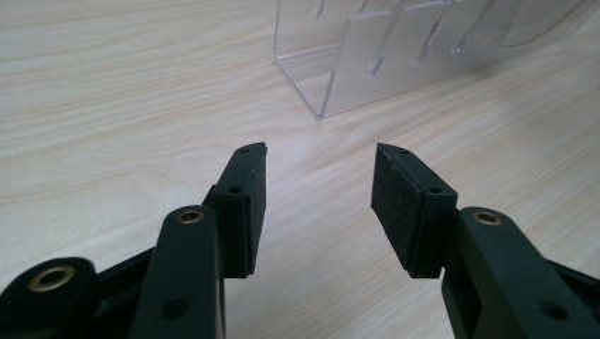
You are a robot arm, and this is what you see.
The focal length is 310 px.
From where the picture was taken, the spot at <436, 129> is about 8.1 in away.
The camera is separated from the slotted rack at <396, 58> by 7.1 in.
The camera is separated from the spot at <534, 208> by 7.1 in.
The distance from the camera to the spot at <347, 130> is 7.6 in.
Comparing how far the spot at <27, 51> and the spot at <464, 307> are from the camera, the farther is the spot at <27, 51>.
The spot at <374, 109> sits 8.2 in from the camera.
